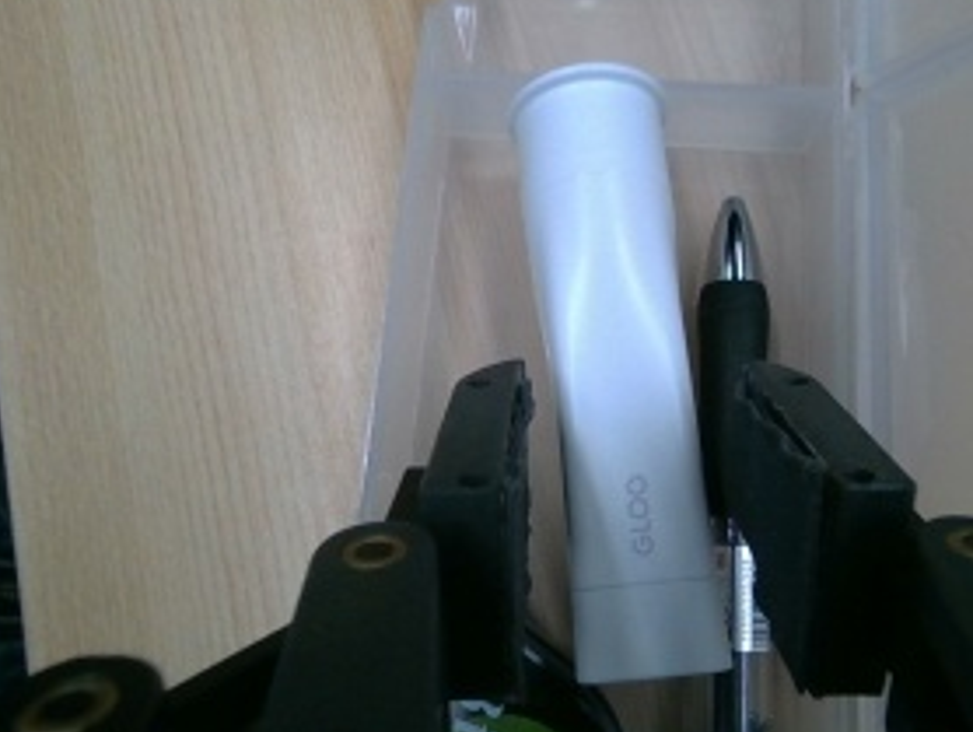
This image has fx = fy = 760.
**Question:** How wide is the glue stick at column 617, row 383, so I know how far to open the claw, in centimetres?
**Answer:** Best guess: 1.7 centimetres.

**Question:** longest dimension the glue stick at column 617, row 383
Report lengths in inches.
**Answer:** Around 3.6 inches long.

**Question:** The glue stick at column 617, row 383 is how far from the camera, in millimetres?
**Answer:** That's 98 millimetres.

